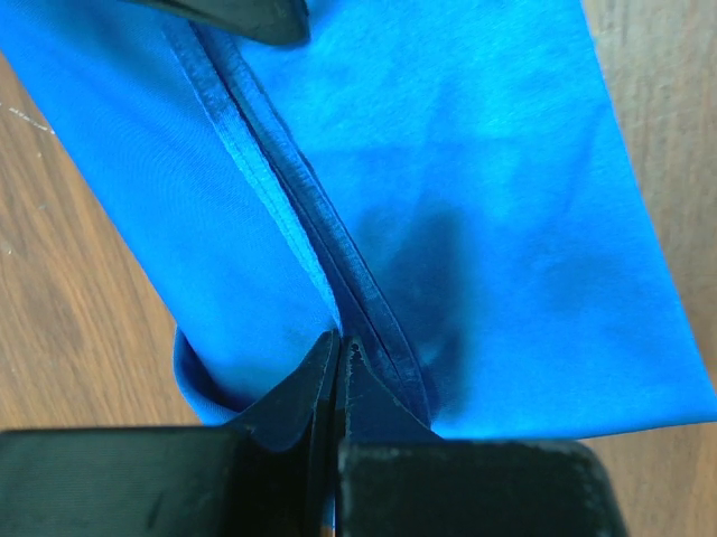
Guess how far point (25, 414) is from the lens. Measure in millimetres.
The depth is 241 millimetres.
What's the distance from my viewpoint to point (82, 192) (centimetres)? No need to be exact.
Around 18 centimetres.
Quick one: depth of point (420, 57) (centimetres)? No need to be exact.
I'd estimate 12 centimetres.
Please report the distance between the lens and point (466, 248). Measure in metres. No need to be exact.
Depth: 0.14 metres.
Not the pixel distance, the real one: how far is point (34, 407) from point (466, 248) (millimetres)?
249 millimetres
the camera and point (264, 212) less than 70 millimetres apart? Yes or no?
no
